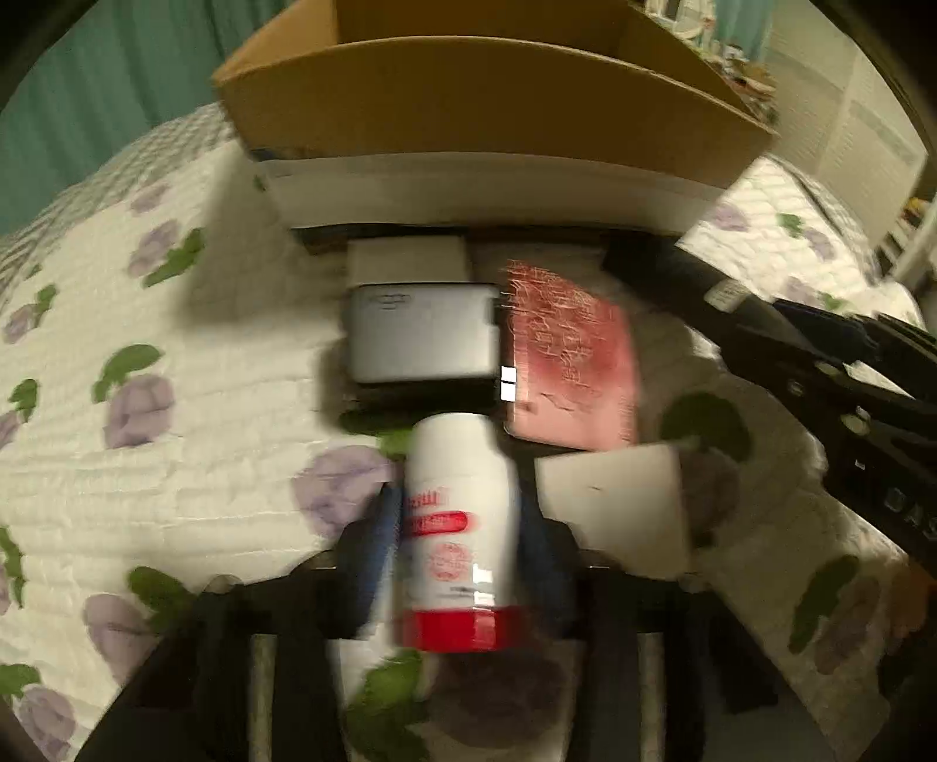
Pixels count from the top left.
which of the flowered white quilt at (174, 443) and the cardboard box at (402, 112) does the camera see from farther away The flowered white quilt
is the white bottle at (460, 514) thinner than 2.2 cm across No
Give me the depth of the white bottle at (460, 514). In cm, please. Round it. 10 cm
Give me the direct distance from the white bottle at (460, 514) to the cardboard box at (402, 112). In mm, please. 125 mm
